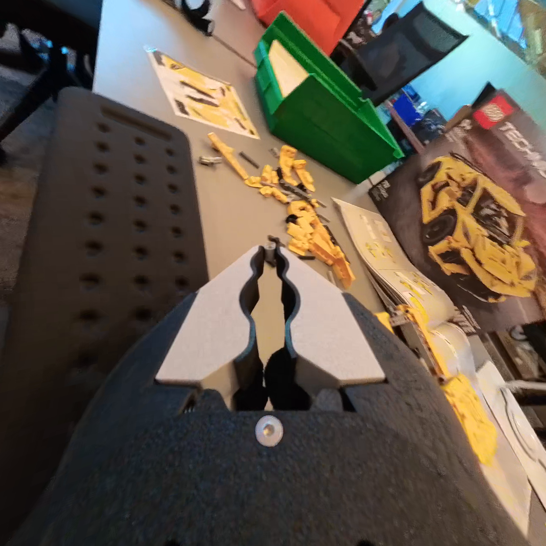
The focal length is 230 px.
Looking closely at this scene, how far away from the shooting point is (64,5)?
557 mm

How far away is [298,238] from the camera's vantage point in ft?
0.942

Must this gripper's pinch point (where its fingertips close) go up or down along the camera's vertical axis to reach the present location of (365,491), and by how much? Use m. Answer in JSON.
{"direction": "down", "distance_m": 0.055}

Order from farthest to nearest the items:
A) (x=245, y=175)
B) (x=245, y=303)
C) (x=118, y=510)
(x=245, y=175)
(x=245, y=303)
(x=118, y=510)

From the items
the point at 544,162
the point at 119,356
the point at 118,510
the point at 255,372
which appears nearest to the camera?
the point at 118,510

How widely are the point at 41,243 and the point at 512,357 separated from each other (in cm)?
420.1

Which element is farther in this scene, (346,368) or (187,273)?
(187,273)

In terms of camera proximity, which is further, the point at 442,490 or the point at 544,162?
the point at 544,162

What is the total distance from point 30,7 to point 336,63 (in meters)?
1.557

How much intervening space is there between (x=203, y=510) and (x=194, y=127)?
33.1 centimetres

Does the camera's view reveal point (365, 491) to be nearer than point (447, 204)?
Yes

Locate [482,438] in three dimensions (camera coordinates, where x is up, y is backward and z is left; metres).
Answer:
(-0.147, -0.203, -0.186)

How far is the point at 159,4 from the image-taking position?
0.367 meters

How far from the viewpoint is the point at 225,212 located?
24.2cm

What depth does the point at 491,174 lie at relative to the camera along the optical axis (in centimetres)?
41.1

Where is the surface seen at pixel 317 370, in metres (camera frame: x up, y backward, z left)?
(-0.028, -0.066, -0.013)

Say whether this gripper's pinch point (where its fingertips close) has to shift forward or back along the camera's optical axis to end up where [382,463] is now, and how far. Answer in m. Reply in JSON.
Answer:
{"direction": "back", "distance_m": 0.107}

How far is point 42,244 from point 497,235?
602mm

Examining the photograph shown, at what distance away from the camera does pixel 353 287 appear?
0.324m

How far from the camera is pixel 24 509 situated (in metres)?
0.082

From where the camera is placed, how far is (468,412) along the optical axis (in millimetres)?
210

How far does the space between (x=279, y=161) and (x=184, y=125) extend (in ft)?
0.490

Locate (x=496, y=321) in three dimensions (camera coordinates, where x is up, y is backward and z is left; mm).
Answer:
(-90, -421, -411)

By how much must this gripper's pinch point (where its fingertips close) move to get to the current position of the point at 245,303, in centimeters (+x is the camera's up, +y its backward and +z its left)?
(-2.8, 5.7, 1.0)

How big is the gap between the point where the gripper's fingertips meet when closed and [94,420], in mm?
117

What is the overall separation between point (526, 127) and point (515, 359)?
372.9 centimetres

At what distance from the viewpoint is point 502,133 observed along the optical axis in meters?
0.399
